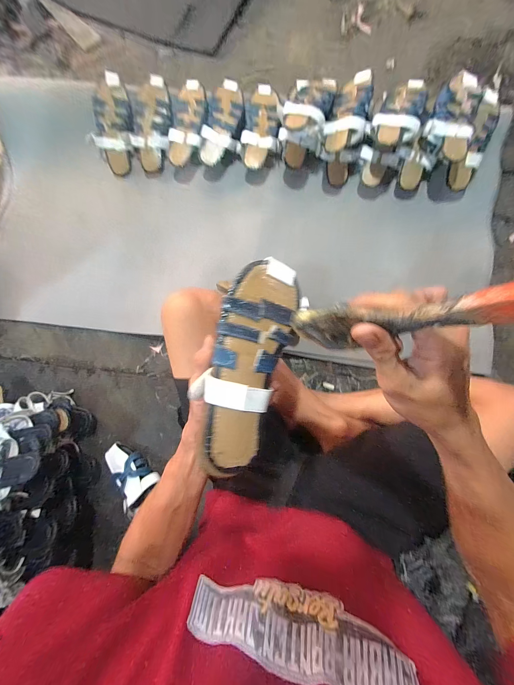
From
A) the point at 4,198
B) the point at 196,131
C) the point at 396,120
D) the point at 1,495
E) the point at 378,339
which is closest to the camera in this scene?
the point at 378,339

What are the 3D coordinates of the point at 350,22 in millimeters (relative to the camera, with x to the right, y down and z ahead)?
(283, -968, 732)

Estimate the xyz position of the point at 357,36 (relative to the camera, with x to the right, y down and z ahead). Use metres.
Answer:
(0.302, -0.924, 0.731)

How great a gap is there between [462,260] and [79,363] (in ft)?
3.478

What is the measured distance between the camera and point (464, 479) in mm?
232

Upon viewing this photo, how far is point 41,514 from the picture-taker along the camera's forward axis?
541mm

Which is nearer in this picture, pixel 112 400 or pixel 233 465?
pixel 233 465

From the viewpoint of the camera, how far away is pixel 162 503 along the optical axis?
12.77 inches

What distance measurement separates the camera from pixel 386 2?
729mm

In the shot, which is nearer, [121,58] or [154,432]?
[154,432]

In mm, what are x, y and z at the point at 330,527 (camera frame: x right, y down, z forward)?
(108, 272, 357)

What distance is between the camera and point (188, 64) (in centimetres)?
73.9

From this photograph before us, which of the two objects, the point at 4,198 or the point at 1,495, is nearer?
the point at 1,495

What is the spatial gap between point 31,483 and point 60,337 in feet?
1.201

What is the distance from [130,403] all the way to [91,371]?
6.04 inches

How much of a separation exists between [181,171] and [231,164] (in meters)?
0.143

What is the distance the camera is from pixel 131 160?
70.3 cm

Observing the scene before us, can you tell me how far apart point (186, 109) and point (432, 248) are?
0.754 metres

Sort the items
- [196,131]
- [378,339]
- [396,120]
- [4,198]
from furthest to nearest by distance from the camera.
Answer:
[4,198]
[196,131]
[396,120]
[378,339]

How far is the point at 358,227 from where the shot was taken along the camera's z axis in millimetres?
650

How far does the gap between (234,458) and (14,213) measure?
39.24 inches

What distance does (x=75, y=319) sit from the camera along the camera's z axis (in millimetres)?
711

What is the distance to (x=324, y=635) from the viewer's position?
211mm
